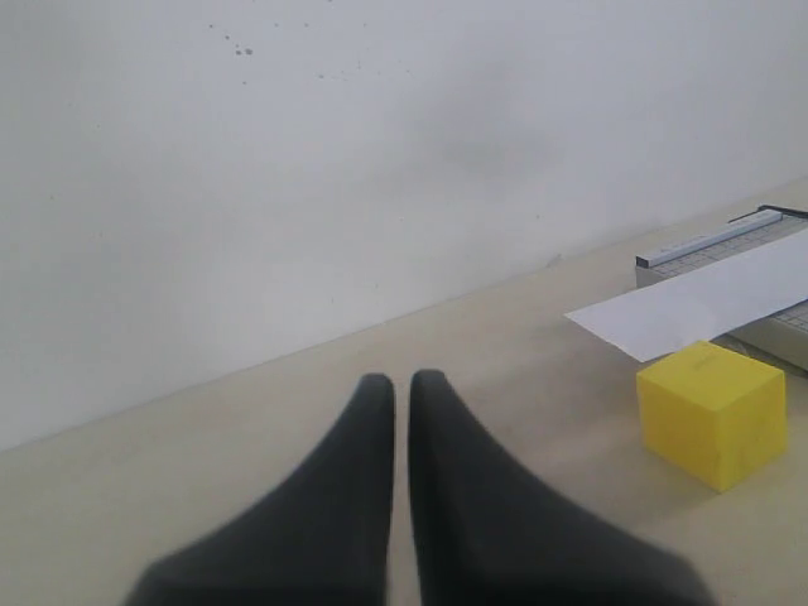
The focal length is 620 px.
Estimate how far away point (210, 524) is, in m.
0.45
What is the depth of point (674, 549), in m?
0.35
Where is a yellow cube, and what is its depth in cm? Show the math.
Location: (710, 412)
Edge pixels: (712, 344), (712, 487)
Size in pixels = 487 - 344 = 143 px
Physical size ~ 9.1 cm
Distance from the camera = focal length * physical size / size in pixels = 620 * 9.1 / 143 = 39.5 cm
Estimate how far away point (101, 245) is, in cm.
60.6
